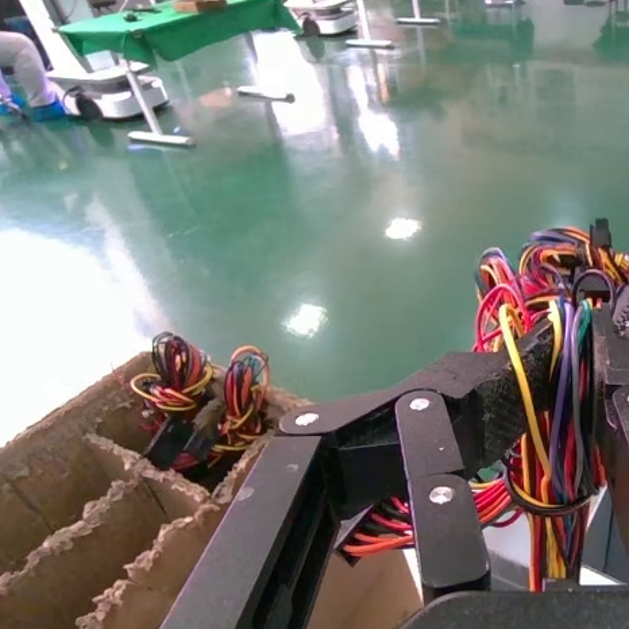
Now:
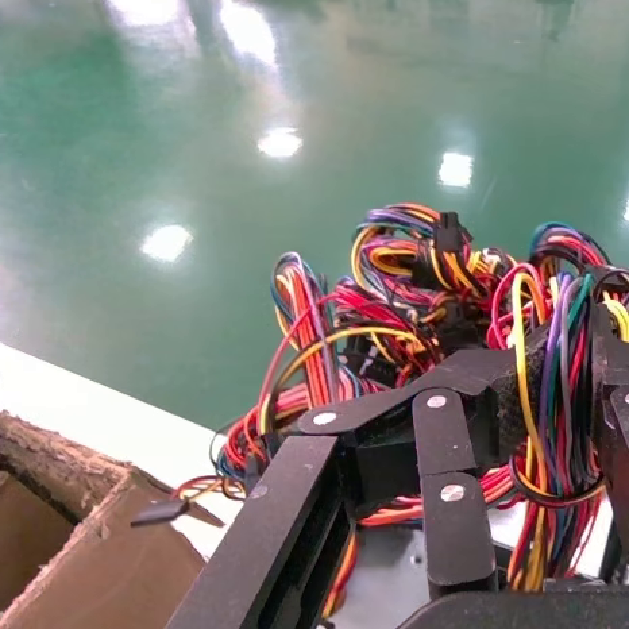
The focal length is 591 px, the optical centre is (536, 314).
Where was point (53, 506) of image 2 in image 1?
hidden
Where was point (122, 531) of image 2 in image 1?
hidden
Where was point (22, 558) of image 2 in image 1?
hidden
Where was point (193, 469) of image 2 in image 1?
hidden
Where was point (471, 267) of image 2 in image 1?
[601, 262]
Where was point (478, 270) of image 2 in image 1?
[606, 264]
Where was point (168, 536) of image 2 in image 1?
hidden
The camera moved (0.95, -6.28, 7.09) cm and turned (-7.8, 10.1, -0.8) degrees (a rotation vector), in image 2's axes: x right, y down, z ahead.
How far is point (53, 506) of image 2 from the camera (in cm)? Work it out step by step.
Match in image 1: hidden, so can't triangulate
Estimated depth ≈ 38.7 cm
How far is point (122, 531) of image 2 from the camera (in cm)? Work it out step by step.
Match in image 1: hidden, so can't triangulate
Estimated depth ≈ 32.9 cm
